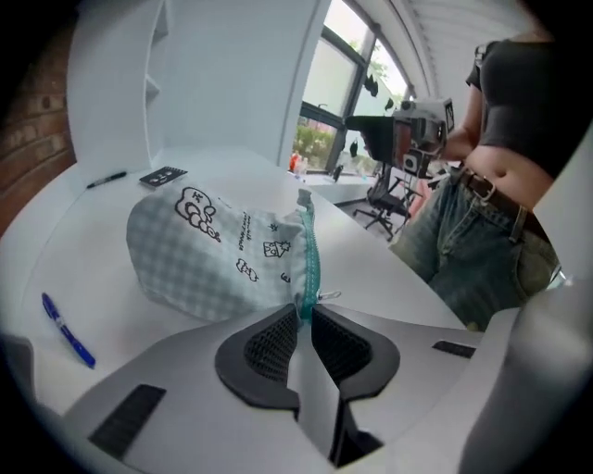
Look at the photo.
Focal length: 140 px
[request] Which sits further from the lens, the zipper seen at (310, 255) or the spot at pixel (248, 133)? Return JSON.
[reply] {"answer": "spot at pixel (248, 133)"}
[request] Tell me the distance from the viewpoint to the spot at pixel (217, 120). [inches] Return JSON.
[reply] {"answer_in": 21.9}
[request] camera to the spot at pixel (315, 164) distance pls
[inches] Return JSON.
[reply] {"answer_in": 67.6}
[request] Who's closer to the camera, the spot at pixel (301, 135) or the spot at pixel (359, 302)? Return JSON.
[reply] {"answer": "spot at pixel (359, 302)"}
